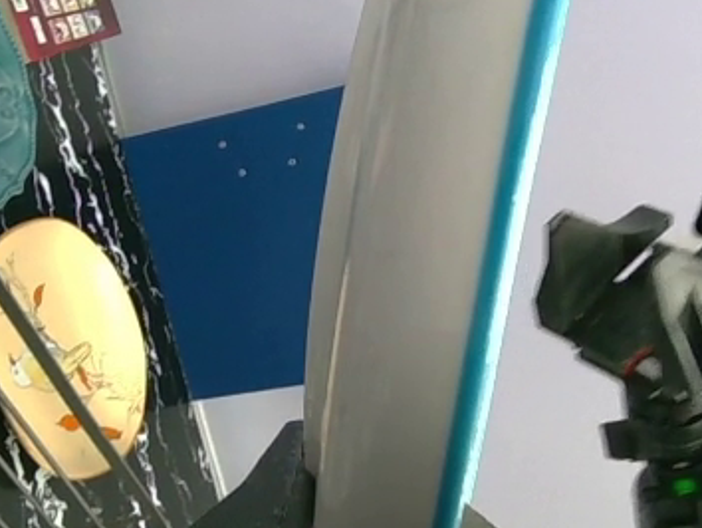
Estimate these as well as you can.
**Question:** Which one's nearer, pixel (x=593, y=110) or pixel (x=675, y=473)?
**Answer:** Pixel (x=675, y=473)

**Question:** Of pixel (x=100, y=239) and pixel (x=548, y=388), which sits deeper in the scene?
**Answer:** Pixel (x=548, y=388)

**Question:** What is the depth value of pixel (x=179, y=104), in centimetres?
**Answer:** About 87.7 cm

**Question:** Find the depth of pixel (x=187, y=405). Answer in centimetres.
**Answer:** About 80.2 cm

